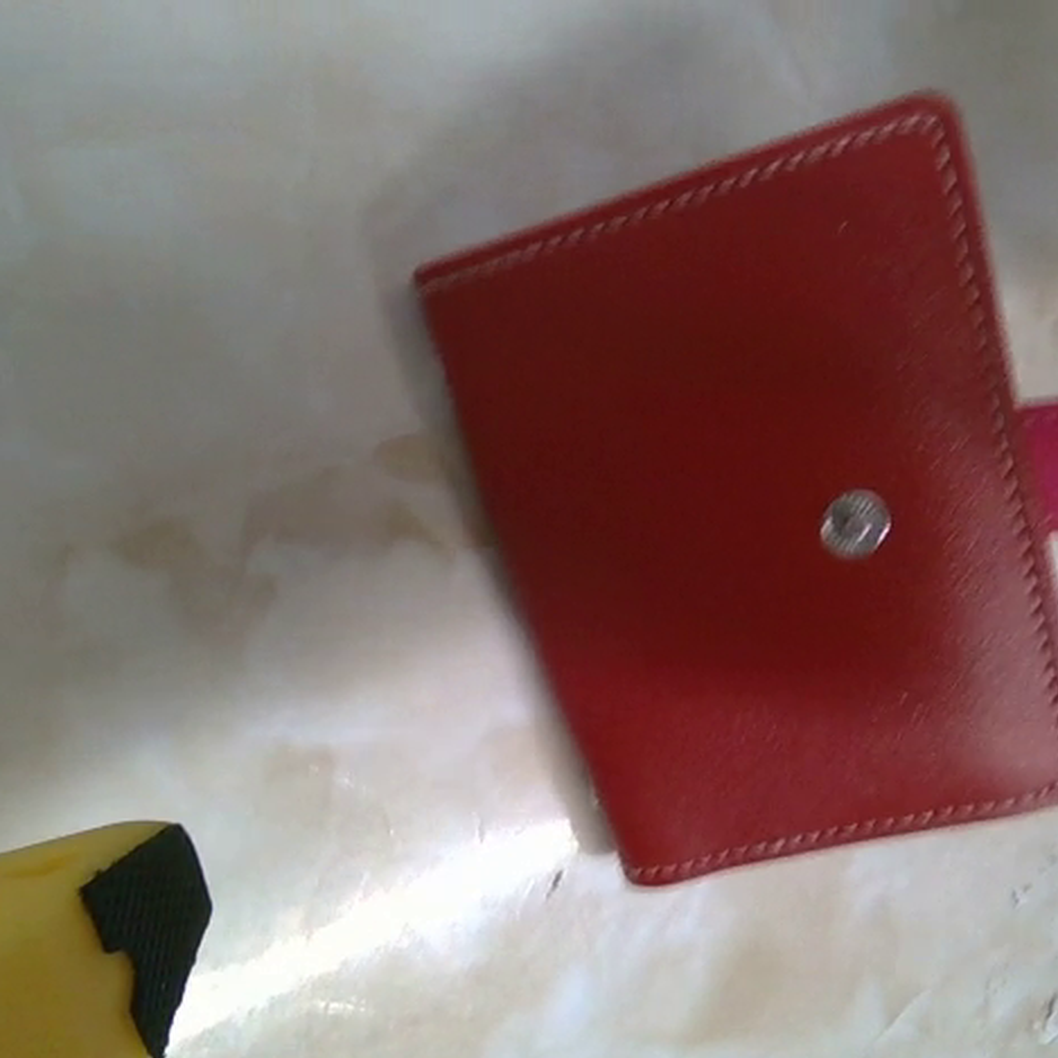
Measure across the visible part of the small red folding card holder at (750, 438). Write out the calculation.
Actual size ≈ 10.4 cm
Edges: (751, 154), (984, 818)
Size in pixels = √((984 − 751)² + (818 − 154)²) = 704 px
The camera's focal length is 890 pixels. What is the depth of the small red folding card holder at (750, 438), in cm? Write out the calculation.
Depth = focal length × actual size ÷ size in pixels = 890 × 10.4 ÷ 704 = 13.1 cm
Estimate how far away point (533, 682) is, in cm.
14.7
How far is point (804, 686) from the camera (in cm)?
13.5
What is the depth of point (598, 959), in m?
0.157
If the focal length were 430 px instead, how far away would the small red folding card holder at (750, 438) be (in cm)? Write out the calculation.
Depth = focal length × actual size ÷ size in pixels = 430 × 10.4 ÷ 704 = 6.4 cm
